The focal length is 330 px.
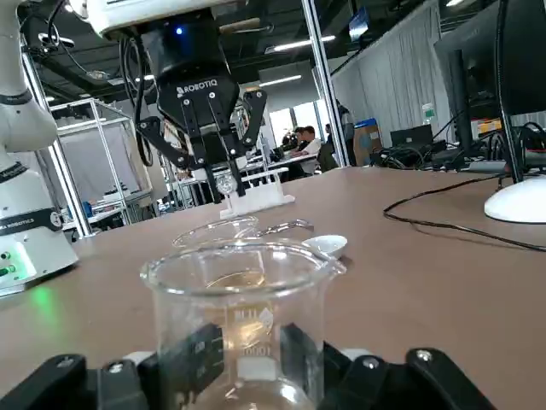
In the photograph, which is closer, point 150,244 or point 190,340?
point 190,340

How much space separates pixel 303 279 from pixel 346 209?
59.7 cm

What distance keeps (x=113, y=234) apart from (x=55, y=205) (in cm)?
45.8

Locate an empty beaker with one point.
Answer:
[237, 317]

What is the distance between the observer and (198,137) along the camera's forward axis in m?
0.29

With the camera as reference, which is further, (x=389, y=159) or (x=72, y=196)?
(x=72, y=196)

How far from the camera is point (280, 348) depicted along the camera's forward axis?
0.354ft

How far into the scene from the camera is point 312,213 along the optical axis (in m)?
0.73

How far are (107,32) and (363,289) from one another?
331 mm

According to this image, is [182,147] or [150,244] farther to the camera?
[150,244]

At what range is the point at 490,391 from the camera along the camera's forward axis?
0.18 metres

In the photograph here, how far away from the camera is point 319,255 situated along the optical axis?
0.14 m

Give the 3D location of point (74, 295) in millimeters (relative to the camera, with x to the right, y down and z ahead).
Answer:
(-344, 153, 565)

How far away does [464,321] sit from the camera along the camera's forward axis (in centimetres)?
24.6

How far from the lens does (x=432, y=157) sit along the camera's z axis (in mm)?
999

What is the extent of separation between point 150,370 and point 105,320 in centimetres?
36.7

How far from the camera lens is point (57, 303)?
53.9cm

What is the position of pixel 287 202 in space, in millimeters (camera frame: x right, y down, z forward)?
(37, -10, 947)
